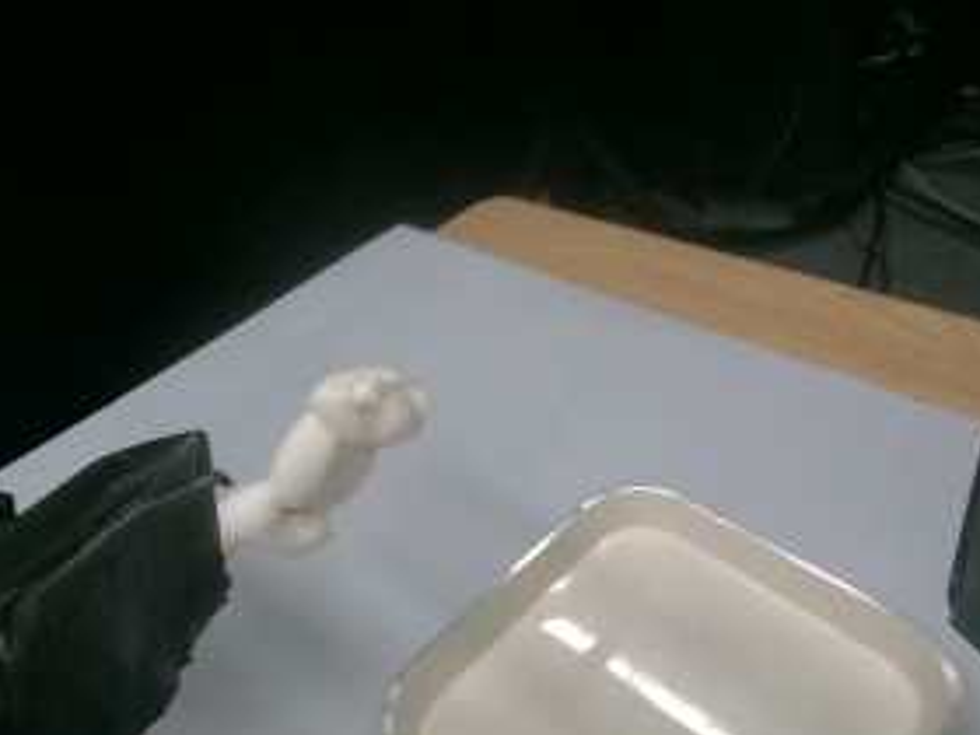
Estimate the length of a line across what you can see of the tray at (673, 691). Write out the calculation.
Real size: about 18.0 cm
Opposite edges: (411, 663), (950, 663)
Size in the image = 950 - 411 = 539 px
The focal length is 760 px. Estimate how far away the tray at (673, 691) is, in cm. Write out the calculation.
Distance from the camera = focal length * real size / size in the image = 760 * 18.0 / 539 = 25.4 cm
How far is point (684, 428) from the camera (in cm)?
36.8
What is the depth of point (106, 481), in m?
0.07
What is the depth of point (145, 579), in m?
0.07
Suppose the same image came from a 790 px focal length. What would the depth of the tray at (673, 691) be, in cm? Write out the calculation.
Distance from the camera = focal length * real size / size in the image = 790 * 18.0 / 539 = 26.4 cm
